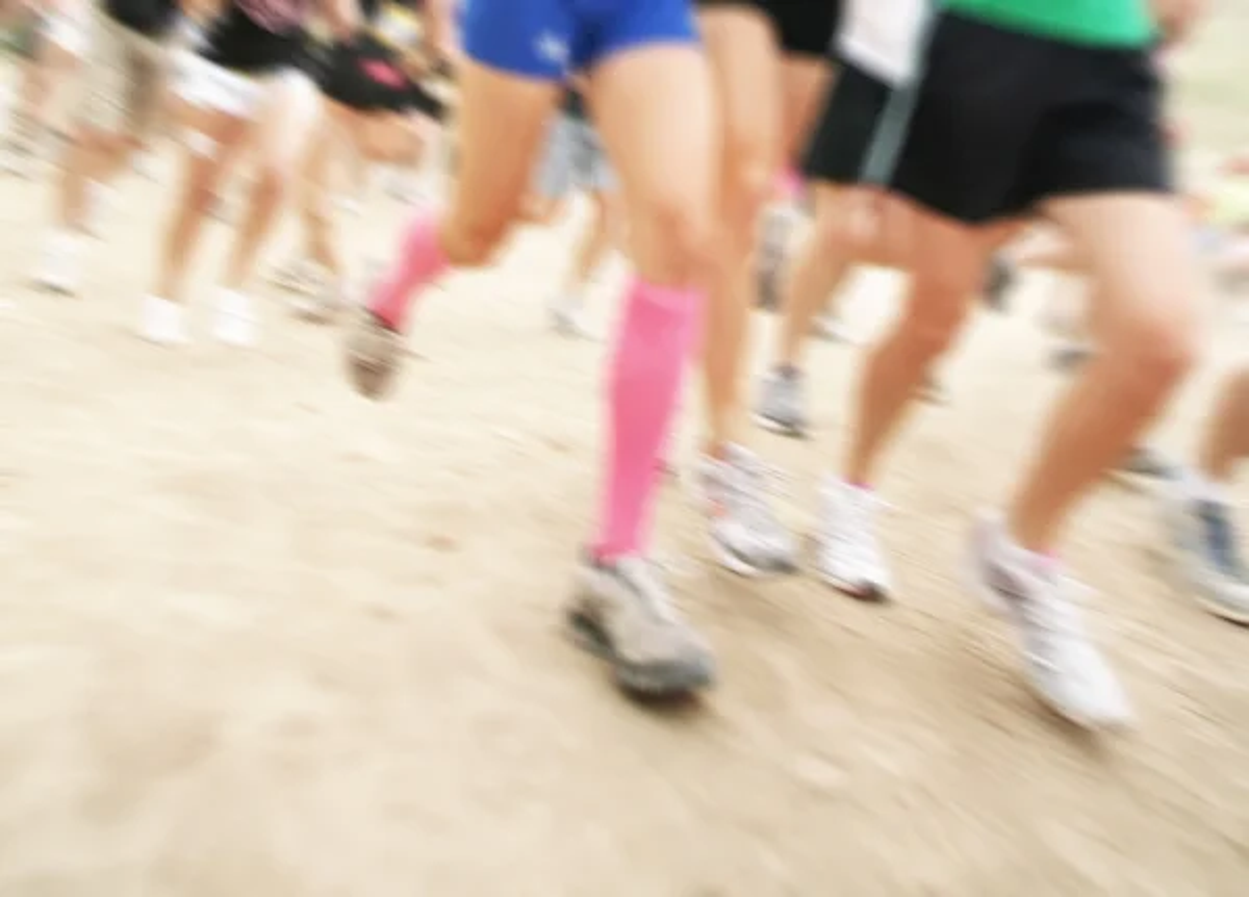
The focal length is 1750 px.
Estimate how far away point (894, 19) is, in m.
2.346
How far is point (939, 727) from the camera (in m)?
2.221
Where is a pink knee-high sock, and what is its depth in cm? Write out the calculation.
Position in the image: (644, 408)
Edges: (617, 556), (665, 288)
Size in pixels = sqrt((665 - 617)^2 + (556 - 288)^2) = 272 px
Actual size ≈ 34.0 cm
Distance = focal length * actual size / size in pixels = 1750 * 34.0 / 272 = 218.8 cm
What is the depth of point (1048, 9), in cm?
221.2
